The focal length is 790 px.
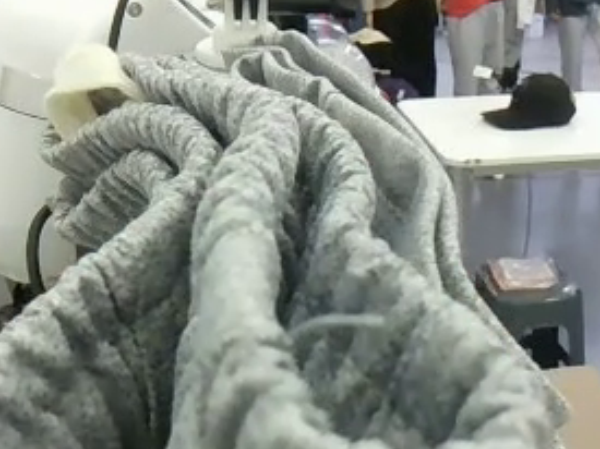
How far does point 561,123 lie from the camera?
6.308 feet

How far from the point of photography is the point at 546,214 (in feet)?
11.931

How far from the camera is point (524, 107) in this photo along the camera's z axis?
1.917 meters

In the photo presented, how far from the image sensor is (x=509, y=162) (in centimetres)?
170.9

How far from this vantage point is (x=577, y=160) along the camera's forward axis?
1.726 metres

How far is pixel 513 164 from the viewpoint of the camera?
1.714 meters

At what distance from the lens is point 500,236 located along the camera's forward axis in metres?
3.436
